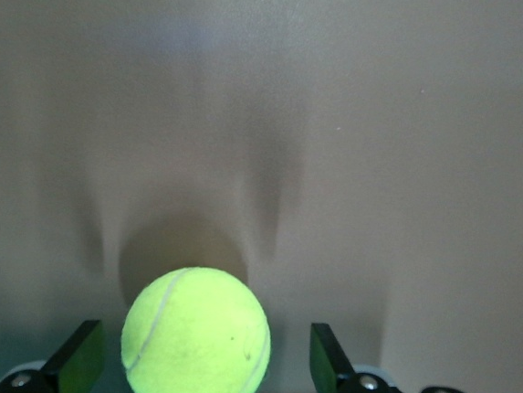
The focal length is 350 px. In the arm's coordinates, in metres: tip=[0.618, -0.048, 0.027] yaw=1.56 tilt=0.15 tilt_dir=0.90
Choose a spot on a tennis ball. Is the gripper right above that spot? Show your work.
Tennis ball: pixel (195, 335)
Going straight down, the gripper lands at: (209, 331)
Gap right in the image ~ -0.007 m
Gap up in the image ~ 0.010 m
Image right, in the arm's axes = (cos(yaw), sin(yaw)) = (cos(1.56), sin(1.56)) = (0.011, 1.000)
Image up, in the arm's axes = (-sin(yaw), cos(yaw)) = (-1.000, 0.011)
Move = gap right * image right + gap up * image up = -0.007 * (0.011, 1.000) + 0.010 * (-1.000, 0.011) = (-0.010, -0.007) m
New position = tip + move = (0.618, -0.048) + (-0.010, -0.007) = (0.608, -0.055) m
Length of the move = sqrt((-0.010)**2 + (-0.007)**2) = 0.012 m
Lined up (within 0.02 m)? 0.012 < 0.02, so yes
